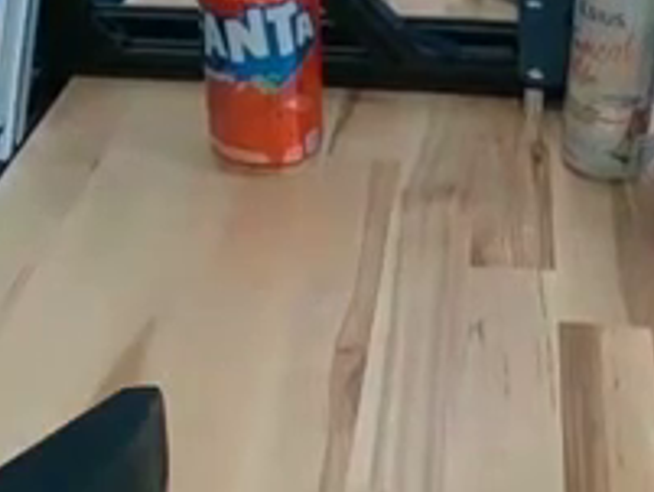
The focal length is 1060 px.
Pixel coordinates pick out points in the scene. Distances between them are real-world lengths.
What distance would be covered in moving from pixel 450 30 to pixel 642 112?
0.606 ft

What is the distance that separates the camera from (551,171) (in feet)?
2.011

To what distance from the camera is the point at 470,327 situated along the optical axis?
503 mm

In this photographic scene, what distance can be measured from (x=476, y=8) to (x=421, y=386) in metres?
0.398

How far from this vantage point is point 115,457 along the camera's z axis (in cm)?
8.8

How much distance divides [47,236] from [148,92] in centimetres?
16.2

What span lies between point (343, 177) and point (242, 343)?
0.492ft

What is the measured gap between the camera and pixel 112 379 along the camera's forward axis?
0.481 meters

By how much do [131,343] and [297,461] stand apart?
0.360 feet

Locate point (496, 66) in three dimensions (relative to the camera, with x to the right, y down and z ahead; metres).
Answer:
(0.110, -0.115, 0.678)

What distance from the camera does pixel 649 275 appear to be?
531 millimetres

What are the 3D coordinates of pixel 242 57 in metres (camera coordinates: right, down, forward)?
(-0.044, -0.101, 0.568)

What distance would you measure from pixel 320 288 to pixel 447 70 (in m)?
0.219

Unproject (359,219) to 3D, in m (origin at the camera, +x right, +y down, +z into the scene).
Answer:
(0.019, -0.014, 0.578)

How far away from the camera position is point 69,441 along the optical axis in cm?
9.3

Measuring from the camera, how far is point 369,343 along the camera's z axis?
49.6 cm

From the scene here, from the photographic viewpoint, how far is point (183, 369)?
0.486 meters

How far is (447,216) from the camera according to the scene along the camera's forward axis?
57.9cm
